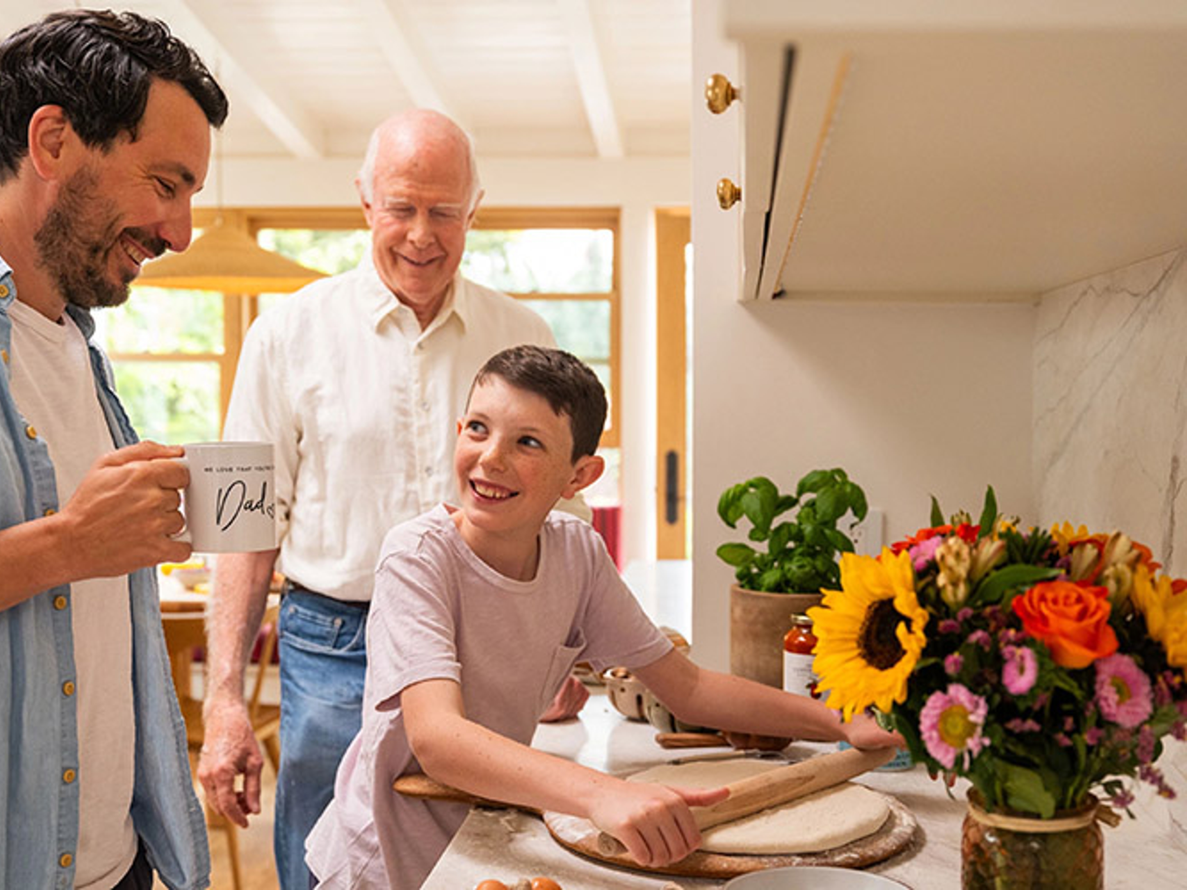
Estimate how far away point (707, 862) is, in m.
1.137
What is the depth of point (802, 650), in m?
1.519
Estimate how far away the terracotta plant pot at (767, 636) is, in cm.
164.8
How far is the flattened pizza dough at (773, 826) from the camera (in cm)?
117.2
